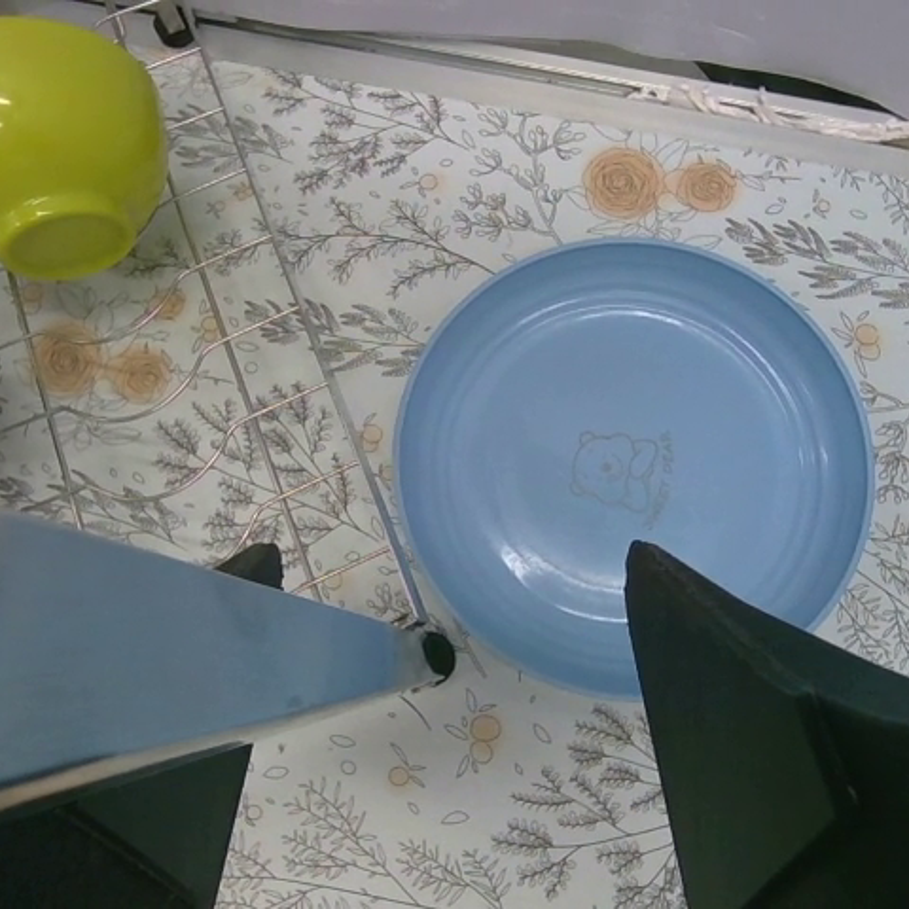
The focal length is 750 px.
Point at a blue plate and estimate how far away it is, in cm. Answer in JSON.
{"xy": [620, 392], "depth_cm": 33.9}
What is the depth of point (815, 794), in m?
0.070
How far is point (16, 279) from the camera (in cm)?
37.9
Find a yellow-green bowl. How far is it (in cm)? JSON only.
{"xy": [14, 127], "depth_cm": 25.9}
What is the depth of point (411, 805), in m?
0.317
